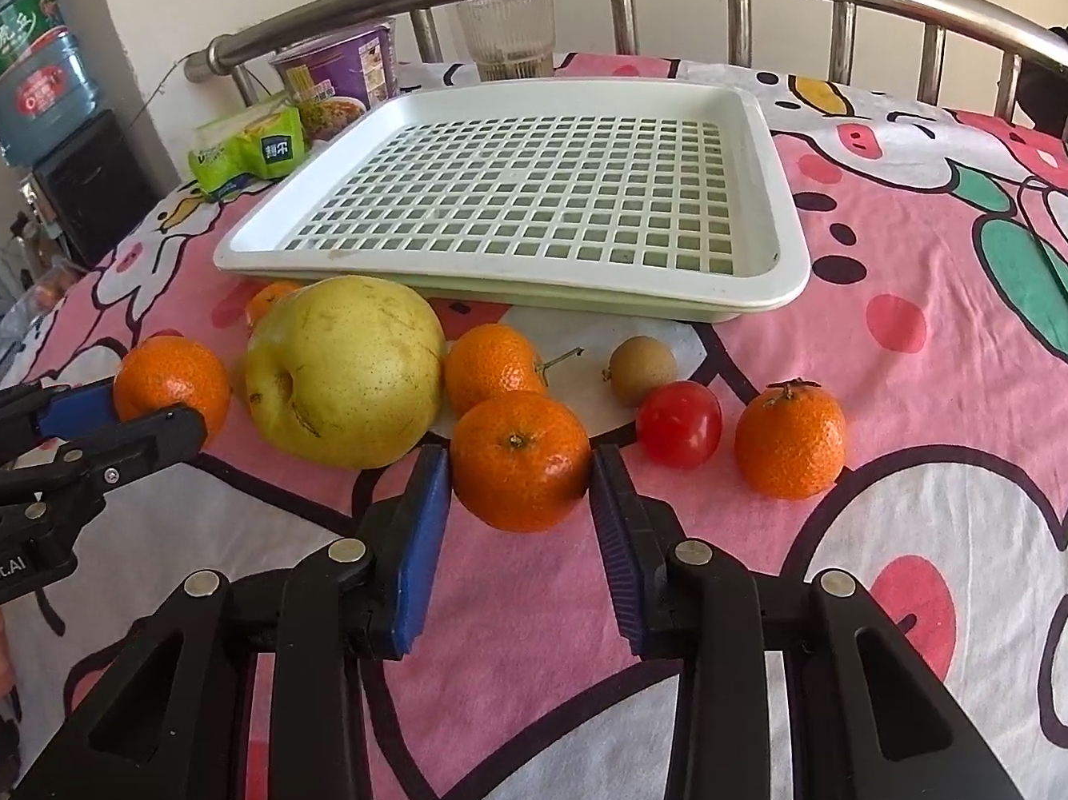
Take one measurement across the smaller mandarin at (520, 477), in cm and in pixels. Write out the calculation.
Actual size: about 3.6 cm
Endpoints: (520, 391), (520, 531)
Apparent size = 531 - 391 = 140 px
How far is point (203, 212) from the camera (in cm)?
37.5
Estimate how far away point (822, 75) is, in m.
1.189
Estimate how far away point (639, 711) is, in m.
0.105
